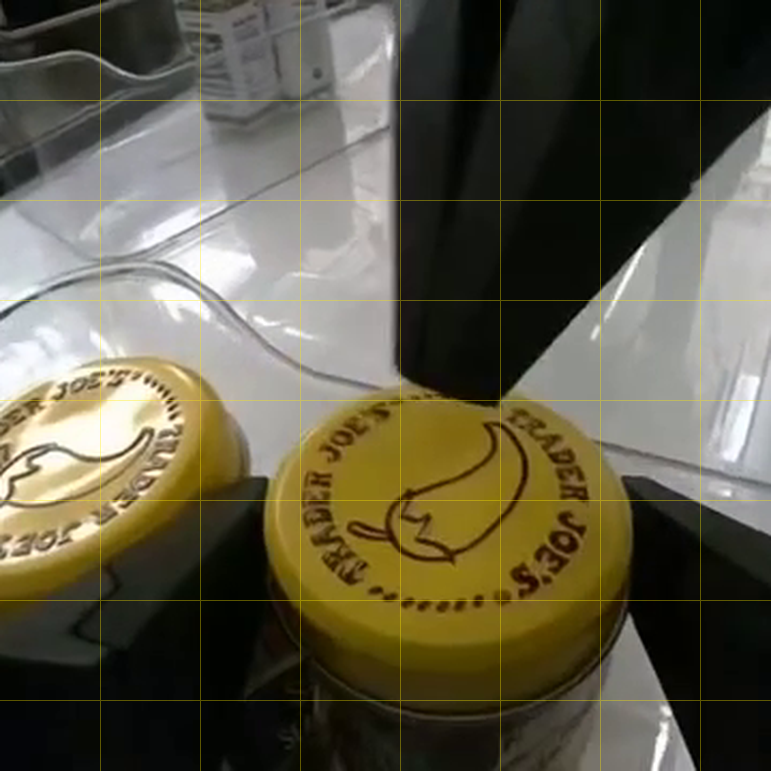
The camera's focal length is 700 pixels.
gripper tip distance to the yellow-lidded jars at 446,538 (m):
0.022
